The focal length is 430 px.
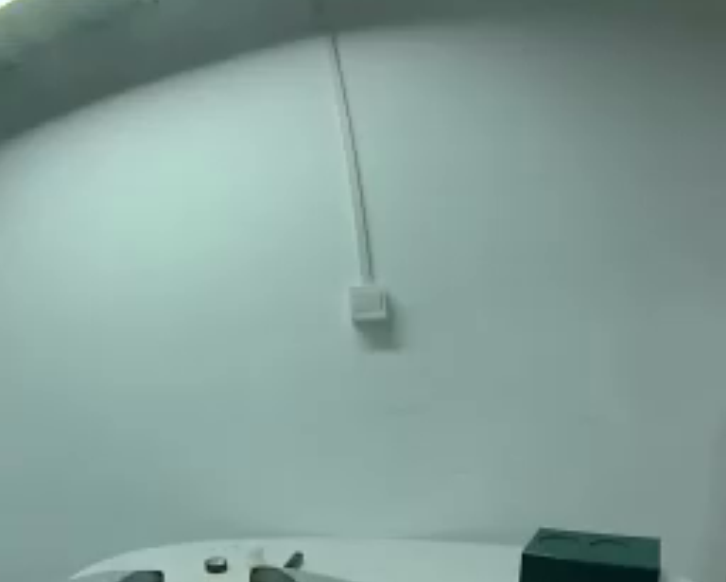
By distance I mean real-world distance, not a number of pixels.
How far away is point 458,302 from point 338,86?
69.4 cm

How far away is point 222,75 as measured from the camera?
4.195 feet

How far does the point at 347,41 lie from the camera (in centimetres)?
128.6

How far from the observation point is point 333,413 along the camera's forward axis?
105.7 centimetres

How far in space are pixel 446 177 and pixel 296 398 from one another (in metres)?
0.694

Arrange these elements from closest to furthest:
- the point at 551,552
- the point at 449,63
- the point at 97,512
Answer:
the point at 551,552
the point at 97,512
the point at 449,63

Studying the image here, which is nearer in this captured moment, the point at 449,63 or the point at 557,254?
the point at 557,254

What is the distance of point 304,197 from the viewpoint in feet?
3.866

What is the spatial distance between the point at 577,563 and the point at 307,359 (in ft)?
2.403

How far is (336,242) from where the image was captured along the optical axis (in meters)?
1.150

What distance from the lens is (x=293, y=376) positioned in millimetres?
1078

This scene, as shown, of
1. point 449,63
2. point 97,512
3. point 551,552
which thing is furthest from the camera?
point 449,63

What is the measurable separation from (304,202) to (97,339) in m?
0.734

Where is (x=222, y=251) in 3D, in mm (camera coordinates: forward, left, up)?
(1152, 379, 118)

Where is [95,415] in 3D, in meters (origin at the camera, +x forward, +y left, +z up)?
(1.055, 0.779, -0.361)

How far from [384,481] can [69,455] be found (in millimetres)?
947

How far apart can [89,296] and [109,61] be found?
0.907m

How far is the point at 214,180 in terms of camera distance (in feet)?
3.936

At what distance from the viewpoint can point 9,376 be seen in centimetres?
108.3

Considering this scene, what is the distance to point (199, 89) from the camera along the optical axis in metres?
1.271

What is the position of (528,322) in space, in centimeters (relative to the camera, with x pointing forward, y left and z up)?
(110.1, -41.0, -6.8)

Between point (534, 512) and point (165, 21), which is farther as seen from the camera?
point (165, 21)
